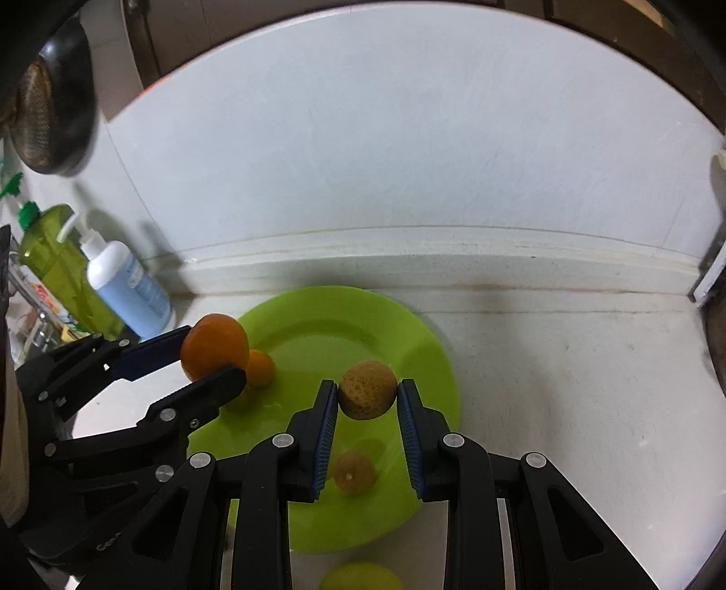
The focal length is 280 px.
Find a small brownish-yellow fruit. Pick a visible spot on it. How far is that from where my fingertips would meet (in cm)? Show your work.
Where the fingertips would meet: pixel (369, 389), depth ≈ 12.9 cm
Small brownish-yellow fruit: pixel (366, 392), depth ≈ 11.3 cm
Forward = object depth − fingertip depth = 11.3 − 12.9 = -1.6 cm
Right of the fingertips ≈ -0.1 cm
Down from the fingertips ≈ -0.3 cm
Distance = √(forward² + right² + down²) = √((-1.6)² + (-0.1)² + (-0.3)²) = 1.6 cm
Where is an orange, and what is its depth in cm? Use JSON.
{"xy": [215, 343], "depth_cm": 12.7}
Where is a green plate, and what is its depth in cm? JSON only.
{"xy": [316, 332], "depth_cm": 24.1}
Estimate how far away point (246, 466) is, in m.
0.064
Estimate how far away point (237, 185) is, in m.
0.206
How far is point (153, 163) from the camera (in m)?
0.177
